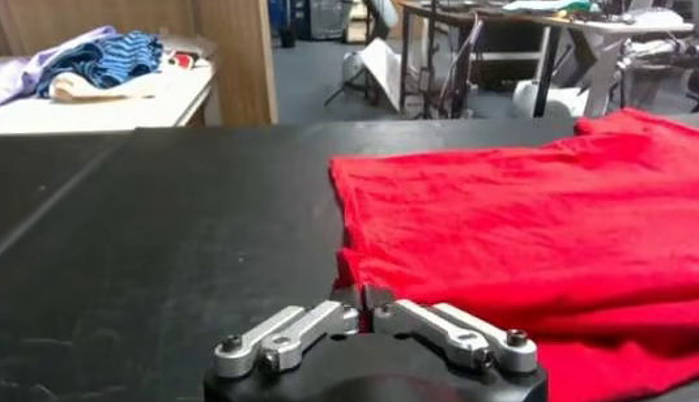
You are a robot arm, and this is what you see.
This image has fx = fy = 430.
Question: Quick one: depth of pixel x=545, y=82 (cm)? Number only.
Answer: 227.9

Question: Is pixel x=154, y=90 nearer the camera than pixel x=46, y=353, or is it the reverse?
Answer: pixel x=46, y=353

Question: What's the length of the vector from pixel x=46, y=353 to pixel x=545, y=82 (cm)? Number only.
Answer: 248.2

